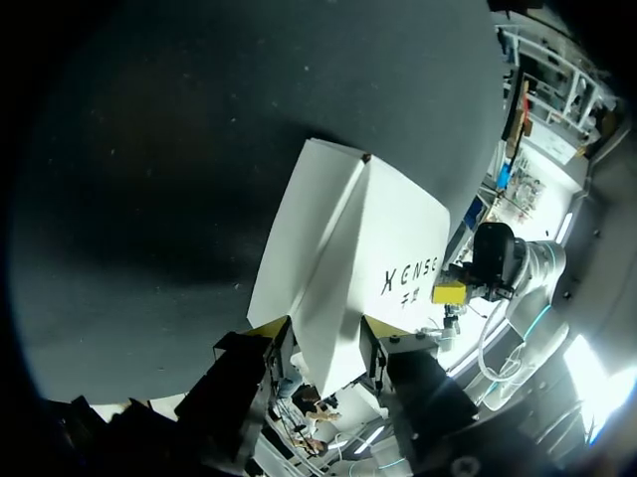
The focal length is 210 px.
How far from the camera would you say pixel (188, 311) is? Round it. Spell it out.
Eleven centimetres.
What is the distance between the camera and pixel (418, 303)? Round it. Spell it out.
Twenty centimetres.
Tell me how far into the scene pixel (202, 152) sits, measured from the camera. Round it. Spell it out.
Seven centimetres.
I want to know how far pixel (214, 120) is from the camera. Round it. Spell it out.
Six centimetres.
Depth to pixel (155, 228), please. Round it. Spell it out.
Seven centimetres.
